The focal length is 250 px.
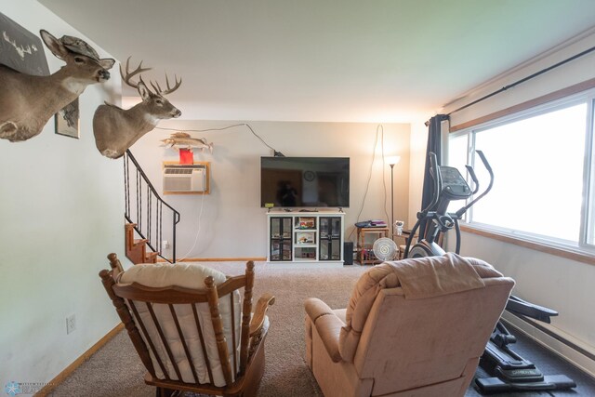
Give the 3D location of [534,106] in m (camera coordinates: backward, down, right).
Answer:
(-2.24, -0.84, 2.15)

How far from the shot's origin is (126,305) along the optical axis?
1.16 m

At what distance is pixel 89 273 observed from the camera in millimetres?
1957

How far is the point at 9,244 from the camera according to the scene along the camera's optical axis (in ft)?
4.52

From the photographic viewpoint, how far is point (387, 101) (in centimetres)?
330

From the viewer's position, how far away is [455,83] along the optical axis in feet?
8.89

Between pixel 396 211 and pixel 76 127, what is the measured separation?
4.42 metres

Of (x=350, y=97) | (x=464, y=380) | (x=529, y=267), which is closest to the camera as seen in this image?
(x=464, y=380)

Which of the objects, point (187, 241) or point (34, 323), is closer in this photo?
point (34, 323)

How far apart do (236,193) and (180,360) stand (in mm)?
3267

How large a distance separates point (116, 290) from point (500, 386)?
2312 millimetres

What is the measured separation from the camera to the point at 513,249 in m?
2.43

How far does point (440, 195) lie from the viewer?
242 cm

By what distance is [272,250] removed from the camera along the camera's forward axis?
13.6 ft

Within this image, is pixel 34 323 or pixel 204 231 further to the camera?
pixel 204 231

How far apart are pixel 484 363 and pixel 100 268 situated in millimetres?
3082

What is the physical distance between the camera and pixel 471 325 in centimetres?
111

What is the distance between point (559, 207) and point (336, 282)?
2.42 meters

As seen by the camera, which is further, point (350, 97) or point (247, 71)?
point (350, 97)

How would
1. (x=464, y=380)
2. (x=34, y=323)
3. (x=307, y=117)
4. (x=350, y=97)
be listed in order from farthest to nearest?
(x=307, y=117), (x=350, y=97), (x=34, y=323), (x=464, y=380)

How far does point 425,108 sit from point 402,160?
3.56ft

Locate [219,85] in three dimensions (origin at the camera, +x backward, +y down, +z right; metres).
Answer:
(-2.80, -1.29, -0.88)

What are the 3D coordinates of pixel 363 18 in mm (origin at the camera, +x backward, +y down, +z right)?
(-1681, -1228, 446)
